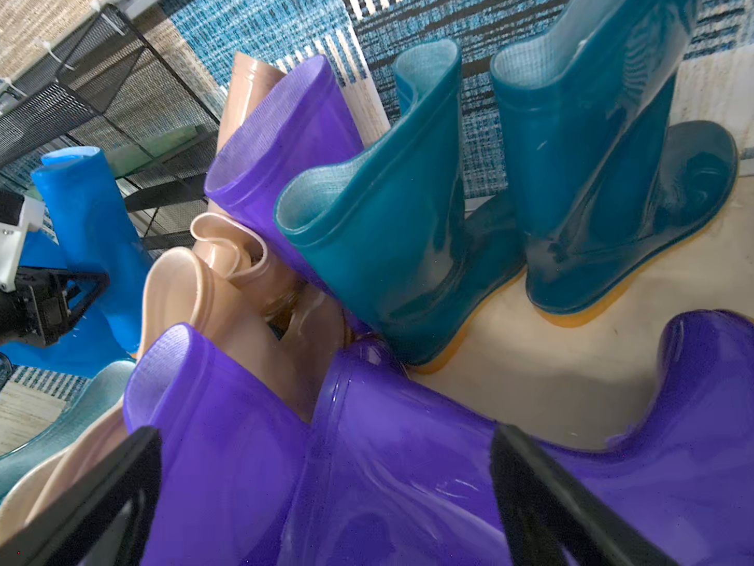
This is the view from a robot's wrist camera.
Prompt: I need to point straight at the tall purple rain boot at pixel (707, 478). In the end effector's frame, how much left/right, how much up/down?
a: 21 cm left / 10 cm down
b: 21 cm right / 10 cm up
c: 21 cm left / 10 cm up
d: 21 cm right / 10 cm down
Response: d

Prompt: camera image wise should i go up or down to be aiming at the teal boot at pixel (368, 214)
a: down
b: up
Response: b

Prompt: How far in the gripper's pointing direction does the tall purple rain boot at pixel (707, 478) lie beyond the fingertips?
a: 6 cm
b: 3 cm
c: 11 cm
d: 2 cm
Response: a

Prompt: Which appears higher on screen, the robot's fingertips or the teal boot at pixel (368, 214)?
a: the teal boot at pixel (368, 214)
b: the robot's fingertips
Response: a

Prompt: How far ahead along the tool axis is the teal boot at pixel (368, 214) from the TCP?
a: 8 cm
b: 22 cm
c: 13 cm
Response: c

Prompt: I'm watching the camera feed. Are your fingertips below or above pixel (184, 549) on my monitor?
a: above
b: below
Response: a

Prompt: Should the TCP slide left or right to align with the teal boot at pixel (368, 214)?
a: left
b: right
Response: b

